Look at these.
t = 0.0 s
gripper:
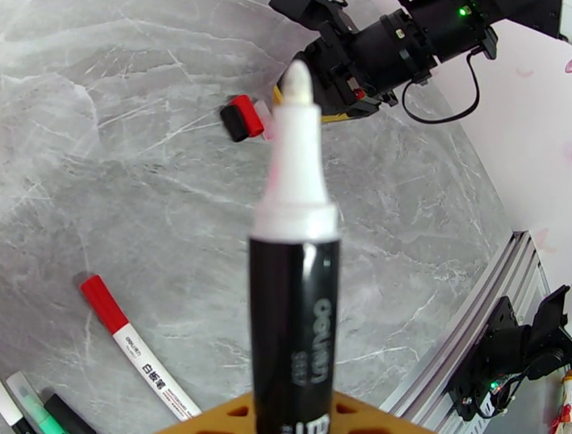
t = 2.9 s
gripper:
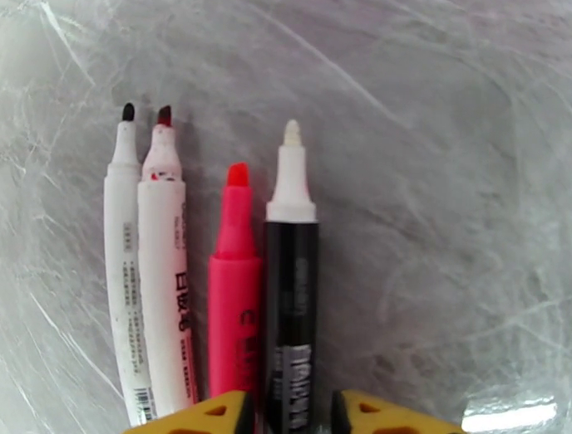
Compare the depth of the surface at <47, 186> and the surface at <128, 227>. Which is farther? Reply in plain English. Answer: Of the surface at <47, 186> and the surface at <128, 227>, the more distant from the viewpoint is the surface at <47, 186>.
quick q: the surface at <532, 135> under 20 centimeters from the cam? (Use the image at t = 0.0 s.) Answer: no
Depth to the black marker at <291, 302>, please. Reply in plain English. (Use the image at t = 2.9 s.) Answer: The camera is separated from the black marker at <291, 302> by 8.5 centimeters.
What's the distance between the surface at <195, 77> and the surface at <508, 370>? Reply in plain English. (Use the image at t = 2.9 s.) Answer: The Euclidean distance from the surface at <195, 77> to the surface at <508, 370> measures 13.7 centimeters.
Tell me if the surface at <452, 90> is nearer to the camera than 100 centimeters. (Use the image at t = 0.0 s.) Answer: yes
